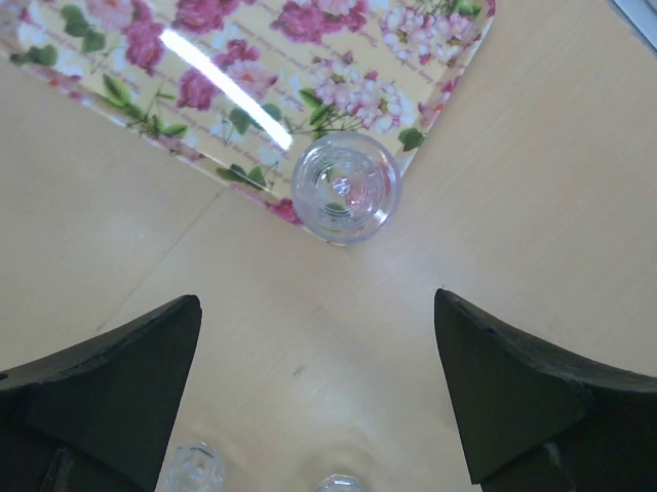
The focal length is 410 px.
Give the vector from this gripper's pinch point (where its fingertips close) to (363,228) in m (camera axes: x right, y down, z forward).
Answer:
(0.030, -0.035, 0.156)

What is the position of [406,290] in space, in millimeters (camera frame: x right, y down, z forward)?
(59, 33, 320)

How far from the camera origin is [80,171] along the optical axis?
0.982ft

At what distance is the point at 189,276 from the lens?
1.025 ft

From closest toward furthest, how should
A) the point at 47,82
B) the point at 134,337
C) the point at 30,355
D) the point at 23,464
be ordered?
the point at 23,464, the point at 134,337, the point at 47,82, the point at 30,355

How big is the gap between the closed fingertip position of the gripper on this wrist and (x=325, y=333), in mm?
179

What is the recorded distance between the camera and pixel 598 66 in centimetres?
30.3

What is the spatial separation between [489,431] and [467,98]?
10.44 inches

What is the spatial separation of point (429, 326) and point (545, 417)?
0.846ft

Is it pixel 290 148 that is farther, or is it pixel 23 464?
pixel 290 148

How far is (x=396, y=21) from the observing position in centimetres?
29.0

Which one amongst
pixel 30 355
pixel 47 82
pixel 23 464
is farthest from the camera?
pixel 30 355

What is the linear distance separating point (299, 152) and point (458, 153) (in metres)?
0.120

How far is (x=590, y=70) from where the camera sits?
0.995 feet

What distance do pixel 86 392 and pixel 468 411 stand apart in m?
0.094

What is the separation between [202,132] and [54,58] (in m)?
0.116

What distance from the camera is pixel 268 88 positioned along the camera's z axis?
292 mm

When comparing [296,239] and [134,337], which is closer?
[134,337]

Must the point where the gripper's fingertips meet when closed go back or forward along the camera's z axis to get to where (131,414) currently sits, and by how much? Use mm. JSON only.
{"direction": "back", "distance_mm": 52}

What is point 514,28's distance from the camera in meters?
0.297

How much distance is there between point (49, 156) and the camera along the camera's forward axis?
29.7cm

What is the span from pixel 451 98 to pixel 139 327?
275 mm

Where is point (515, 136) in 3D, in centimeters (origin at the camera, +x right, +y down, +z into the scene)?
(14.1, -8.6, 30.7)

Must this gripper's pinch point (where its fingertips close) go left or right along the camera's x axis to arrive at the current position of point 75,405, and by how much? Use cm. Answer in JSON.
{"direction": "left", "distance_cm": 4.3}

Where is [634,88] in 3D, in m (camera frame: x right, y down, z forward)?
(0.232, -0.123, 0.306)

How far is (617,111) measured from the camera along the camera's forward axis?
1.010 ft

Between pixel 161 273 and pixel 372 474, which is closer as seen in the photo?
pixel 161 273
